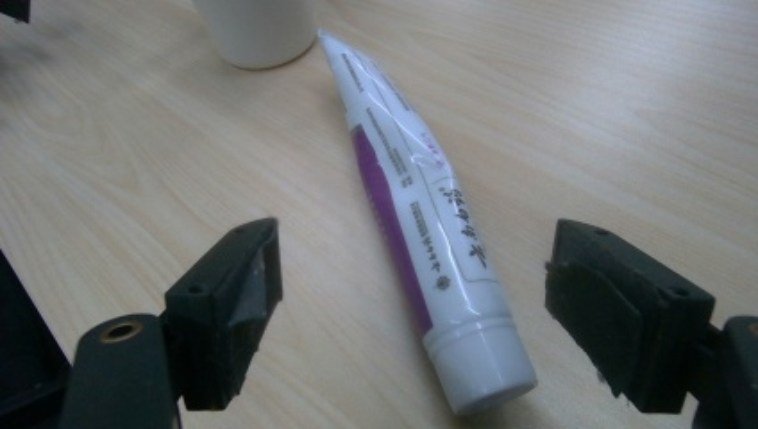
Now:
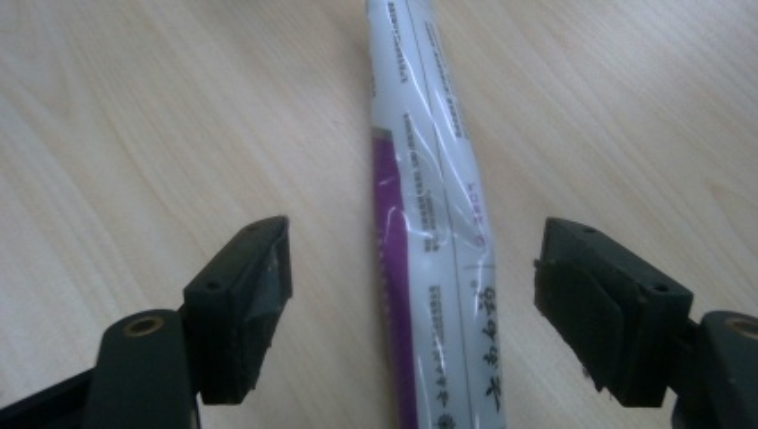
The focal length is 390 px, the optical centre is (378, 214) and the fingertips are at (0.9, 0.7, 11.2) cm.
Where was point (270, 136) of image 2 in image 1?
[280, 166]
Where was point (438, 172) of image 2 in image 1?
[397, 133]
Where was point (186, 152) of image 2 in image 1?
[221, 190]
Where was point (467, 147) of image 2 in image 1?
[415, 116]
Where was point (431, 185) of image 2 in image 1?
[395, 143]
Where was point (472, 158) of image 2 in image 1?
[421, 120]
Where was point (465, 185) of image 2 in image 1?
[417, 135]
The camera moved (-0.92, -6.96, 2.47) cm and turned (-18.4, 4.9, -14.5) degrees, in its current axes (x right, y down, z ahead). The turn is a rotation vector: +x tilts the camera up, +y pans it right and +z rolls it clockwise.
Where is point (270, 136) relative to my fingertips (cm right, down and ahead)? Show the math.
Same point in image 1: (280, 166)
Lens distortion: small
With the camera's turn undone = (280, 166) rotated by (18.4, -4.9, 14.5) degrees = (265, -5)
Shift in y = -5 - 136 = -141 px
Pixels from centre = -5 - 214 = -219 px
Depth = (focal length · move down - pixels from centre · move ahead) / shift = (390 · (-6.96) - (-219) · 2.47) / (-141) = (-2714.4 - (-540.93)) / (-141) = -2173.47 / (-141) = 15.4 cm
Right of the camera = (x - centre x) · depth / focal length = (270 - 378) · 15.4 / 390 = -4.3 cm
Down from the camera = (y - centre y) · depth / focal length = (136 - 214) · 15.4 / 390 = -3.1 cm
From the fingertips = (right, down, depth) - fingertips = (-4.3, -3.1, 15.4) - (0.9, 0.7, 11.2) = (-5.2, -3.8, 4.2) cm
Between the fingers? no
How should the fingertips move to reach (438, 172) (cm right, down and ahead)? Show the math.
Same point in image 1: (397, 133)
Lens distortion: small
With the camera's turn undone = (397, 133) rotated by (18.4, -4.9, 14.5) degrees = (403, -6)
Shift in y = -6 - 172 = -178 px
Pixels from centre = -6 - 214 = -220 px
Depth = (focal length · move down - pixels from centre · move ahead) / shift = (390 · (-6.96) - (-220) · 2.47) / (-178) = (-2714.4 - (-543.4)) / (-178) = -2171 / (-178) = 12.2 cm
Right of the camera = (x - centre x) · depth / focal length = (438 - 378) · 12.2 / 390 = 1.9 cm
Down from the camera = (y - centre y) · depth / focal length = (172 - 214) · 12.2 / 390 = -1.3 cm
From the fingertips = (right, down, depth) - fingertips = (1.9, -1.3, 12.2) - (0.9, 0.7, 11.2) = (1.0, -2.0, 1.0) cm
Between the fingers? no
